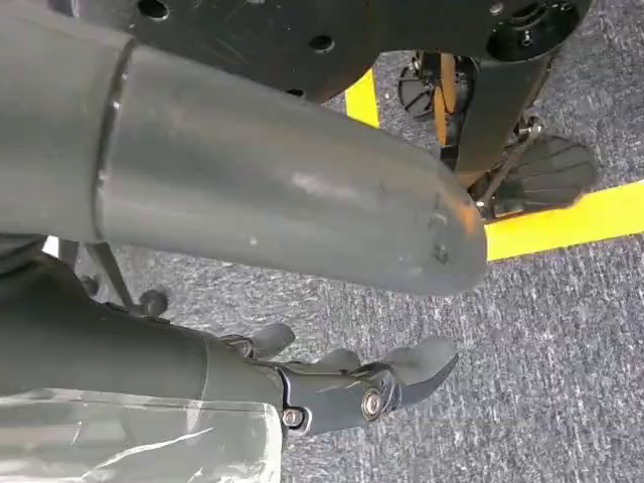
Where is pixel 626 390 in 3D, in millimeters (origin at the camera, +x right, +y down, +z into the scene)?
(304, 149, 418)

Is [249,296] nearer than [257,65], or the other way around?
[257,65]

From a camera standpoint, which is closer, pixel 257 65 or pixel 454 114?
pixel 257 65

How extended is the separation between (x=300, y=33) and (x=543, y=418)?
0.472 metres

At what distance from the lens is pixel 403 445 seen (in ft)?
1.775

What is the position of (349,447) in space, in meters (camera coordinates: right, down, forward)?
(0.038, 0.278, 0.583)

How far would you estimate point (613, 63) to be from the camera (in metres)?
0.463

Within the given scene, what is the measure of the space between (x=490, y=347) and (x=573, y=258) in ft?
0.447

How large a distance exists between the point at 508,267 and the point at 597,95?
8.44 inches

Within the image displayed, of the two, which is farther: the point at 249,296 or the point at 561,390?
the point at 249,296

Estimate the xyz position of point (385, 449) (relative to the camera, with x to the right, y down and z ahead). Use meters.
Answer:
(0.082, 0.267, 0.553)

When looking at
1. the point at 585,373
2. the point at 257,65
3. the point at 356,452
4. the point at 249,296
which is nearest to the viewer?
the point at 257,65

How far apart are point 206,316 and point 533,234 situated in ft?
1.811

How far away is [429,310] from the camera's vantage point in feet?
1.801

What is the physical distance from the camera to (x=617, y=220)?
17.42 inches

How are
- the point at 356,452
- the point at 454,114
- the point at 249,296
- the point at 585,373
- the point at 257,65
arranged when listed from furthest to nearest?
the point at 249,296, the point at 356,452, the point at 585,373, the point at 454,114, the point at 257,65

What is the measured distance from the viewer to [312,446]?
2.018 feet

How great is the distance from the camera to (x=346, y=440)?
0.586m

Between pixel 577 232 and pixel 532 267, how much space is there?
0.059 m

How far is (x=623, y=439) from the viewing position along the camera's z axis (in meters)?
0.413

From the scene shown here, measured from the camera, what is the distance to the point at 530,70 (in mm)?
256

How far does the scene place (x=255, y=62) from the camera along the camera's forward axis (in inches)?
6.51
